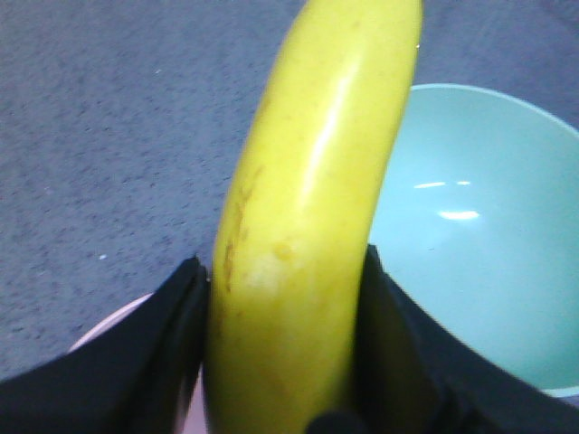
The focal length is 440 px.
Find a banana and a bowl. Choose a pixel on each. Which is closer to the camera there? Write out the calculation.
Banana: pixel (292, 239), depth ≈ 9.7 cm
Bowl: pixel (475, 232), depth ≈ 33.5 cm
Compare the depths: 9.7 < 33.5
Closer: banana
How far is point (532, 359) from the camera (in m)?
0.257
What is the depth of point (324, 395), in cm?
10.0
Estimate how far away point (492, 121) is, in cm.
31.1
